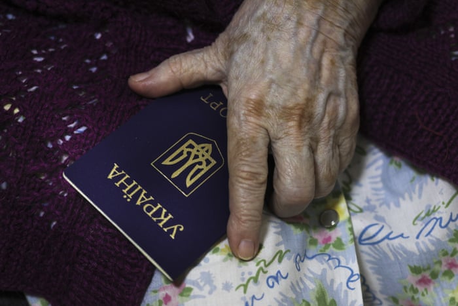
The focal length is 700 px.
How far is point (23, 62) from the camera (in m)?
0.416
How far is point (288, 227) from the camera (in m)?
0.428
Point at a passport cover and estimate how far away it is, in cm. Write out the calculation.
Location: (163, 177)
Edge pixels: (147, 257), (182, 92)
Size in the image = sqrt((182 - 147)^2 + (257 - 92)^2) = 169 px
Real size ≈ 9.7 cm
Depth = focal length * real size / size in the image = 700 * 9.7 / 169 = 40.2 cm
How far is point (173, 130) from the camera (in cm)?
41.5
